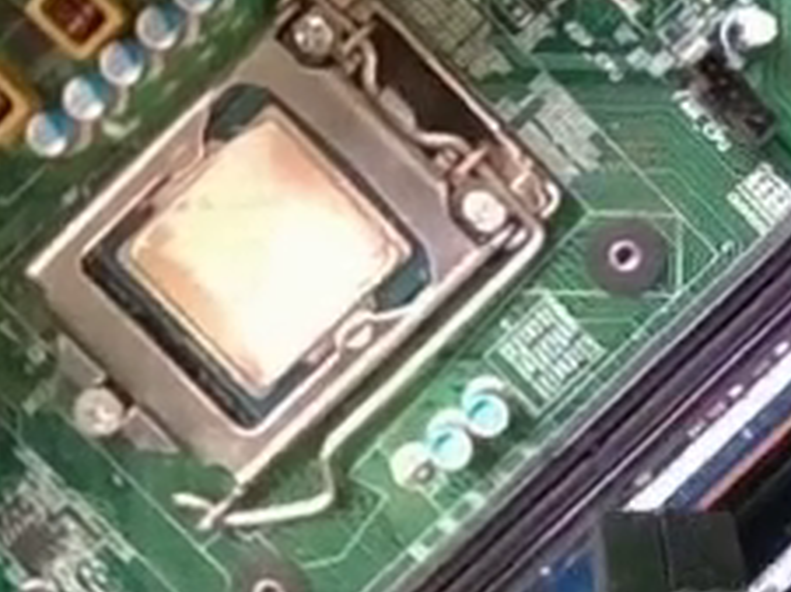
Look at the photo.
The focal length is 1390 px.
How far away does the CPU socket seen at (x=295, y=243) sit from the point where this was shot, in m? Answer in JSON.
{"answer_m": 0.202}

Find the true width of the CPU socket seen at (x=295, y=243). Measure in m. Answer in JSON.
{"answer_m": 0.067}

